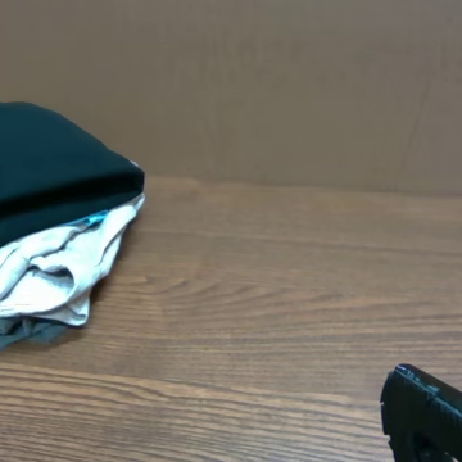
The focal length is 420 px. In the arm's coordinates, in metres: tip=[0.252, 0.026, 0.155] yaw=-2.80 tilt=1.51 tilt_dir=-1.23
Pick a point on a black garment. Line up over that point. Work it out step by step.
Black garment: at (1, 171)
Spot straight below the gripper: below the picture
Offset right in the picture ≈ -0.149 m
Offset up in the picture ≈ 0.246 m
Picture right, in the arm's axes = (cos(yaw), sin(yaw)) = (cos(-2.80), sin(-2.80)) = (-0.942, -0.335)
Picture up, in the arm's axes = (-sin(yaw), cos(yaw)) = (0.335, -0.942)
Move = offset right × picture right + offset up × picture up = -0.149 × (-0.942, -0.335) + 0.246 × (0.335, -0.942) = (0.223, -0.182) m
Goal = tip + move = (0.252, 0.026) + (0.223, -0.182) = (0.475, -0.156) m
Distance to move = √(0.223² + (-0.182)²) = 0.288 m
Lined up before moving (within 0.02 m)? 0.288 ≥ 0.02, so no
